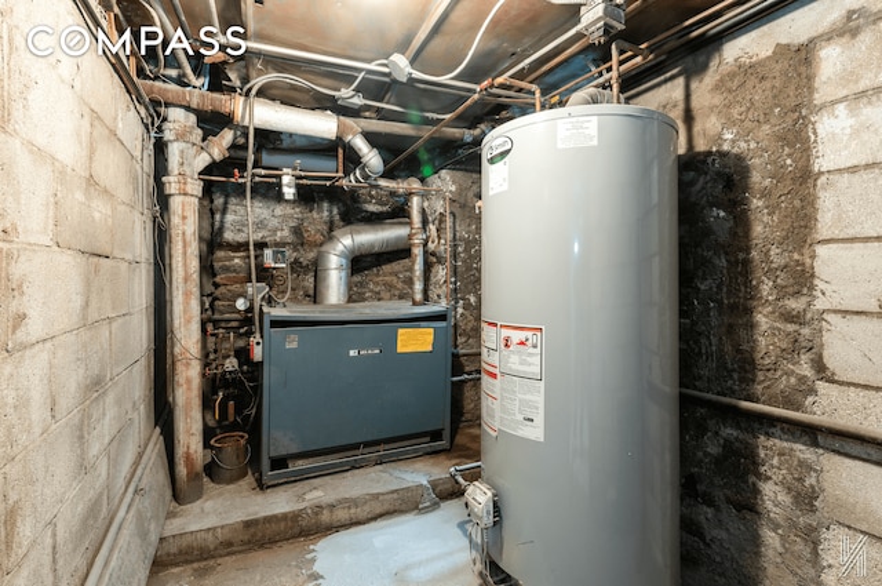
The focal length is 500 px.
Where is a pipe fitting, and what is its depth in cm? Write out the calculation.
Pixel: (350, 250)
Edges: (316, 286), (401, 221)
Apparent span = √((401 − 316)² + (286 − 221)²) = 107 px
Real span ≈ 55.3 cm
Distance from the camera = focal length × real span / apparent span = 500 × 55.3 / 107 = 258.4 cm
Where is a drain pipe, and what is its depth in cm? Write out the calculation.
Pixel: (188, 290)
Edges: (185, 110), (188, 502)
Apparent span = √((188 − 185)² + (502 − 110)²) = 392 px
Real span ≈ 150.0 cm
Distance from the camera = focal length × real span / apparent span = 500 × 150.0 / 392 = 191.3 cm
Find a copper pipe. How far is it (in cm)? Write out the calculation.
Pixel: (447, 243)
Edges: (447, 192), (448, 306)
Apparent span = √((448 − 447)² + (306 − 192)²) = 114 px
Real span ≈ 59.9 cm
Distance from the camera = focal length × real span / apparent span = 500 × 59.9 / 114 = 262.7 cm
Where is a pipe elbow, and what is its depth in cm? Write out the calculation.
Pixel: (363, 152)
Edges: (342, 117), (372, 178)
Apparent span = √((372 − 342)² + (178 − 117)²) = 68 px
Real span ≈ 30.0 cm
Distance from the camera = focal length × real span / apparent span = 500 × 30.0 / 68 = 220.6 cm
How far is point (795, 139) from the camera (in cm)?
134.4
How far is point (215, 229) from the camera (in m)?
2.54
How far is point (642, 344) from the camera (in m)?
1.22
